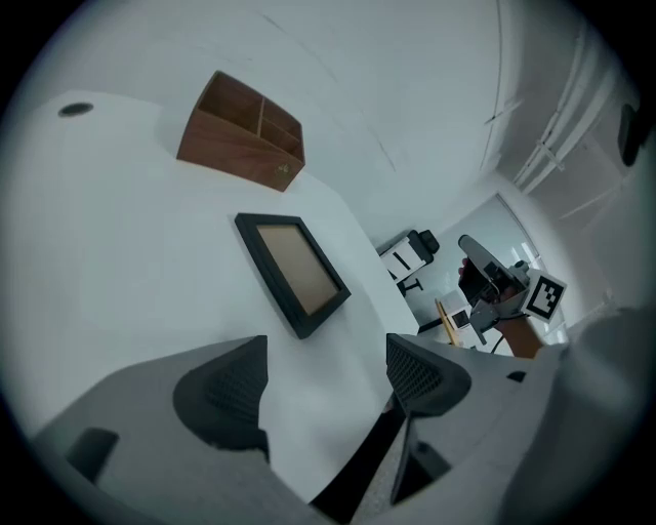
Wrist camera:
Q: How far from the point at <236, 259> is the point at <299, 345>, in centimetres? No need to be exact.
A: 11
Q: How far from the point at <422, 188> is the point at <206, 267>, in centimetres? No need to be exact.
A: 142
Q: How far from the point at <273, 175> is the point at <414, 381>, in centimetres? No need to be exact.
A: 31
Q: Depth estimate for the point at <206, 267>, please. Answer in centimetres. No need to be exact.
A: 12
